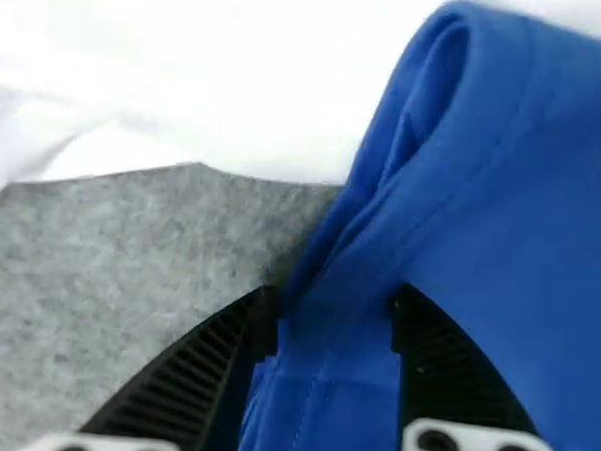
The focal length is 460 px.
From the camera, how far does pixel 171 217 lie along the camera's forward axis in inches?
4.37

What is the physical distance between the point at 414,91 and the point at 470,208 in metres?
0.03

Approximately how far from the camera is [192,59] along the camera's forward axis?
93mm

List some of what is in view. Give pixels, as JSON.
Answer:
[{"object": "blue shirt", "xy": [509, 191]}]

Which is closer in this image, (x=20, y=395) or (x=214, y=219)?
(x=214, y=219)

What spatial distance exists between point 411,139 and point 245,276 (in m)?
0.06

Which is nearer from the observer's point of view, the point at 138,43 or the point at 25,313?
the point at 138,43

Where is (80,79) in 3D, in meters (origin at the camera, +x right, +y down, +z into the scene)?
(-0.045, -0.030, 0.094)

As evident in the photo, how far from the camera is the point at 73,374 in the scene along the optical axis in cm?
13.9

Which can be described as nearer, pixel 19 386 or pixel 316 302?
pixel 316 302

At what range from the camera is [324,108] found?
0.322 feet

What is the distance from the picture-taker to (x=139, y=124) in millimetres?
99

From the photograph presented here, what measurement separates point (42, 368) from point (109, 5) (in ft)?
0.35

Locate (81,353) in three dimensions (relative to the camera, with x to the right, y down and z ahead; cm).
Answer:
(-6.4, 3.7, 13.4)

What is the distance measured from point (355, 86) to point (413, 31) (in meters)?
0.01

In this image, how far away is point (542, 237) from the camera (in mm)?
110

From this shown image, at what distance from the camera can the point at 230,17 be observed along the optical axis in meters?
0.09

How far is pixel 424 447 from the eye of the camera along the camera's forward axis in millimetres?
75
